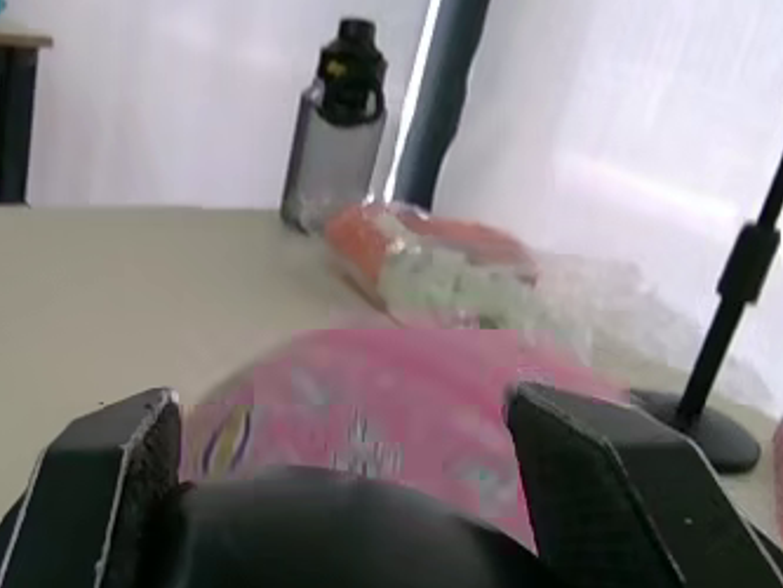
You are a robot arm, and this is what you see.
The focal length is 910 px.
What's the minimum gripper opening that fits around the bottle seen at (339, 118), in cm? 8.5 centimetres or so.
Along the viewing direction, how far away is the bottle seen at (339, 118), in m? The bottle seen at (339, 118) sits about 0.894 metres away.
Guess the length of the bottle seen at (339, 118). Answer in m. I make the bottle seen at (339, 118) about 0.211 metres.
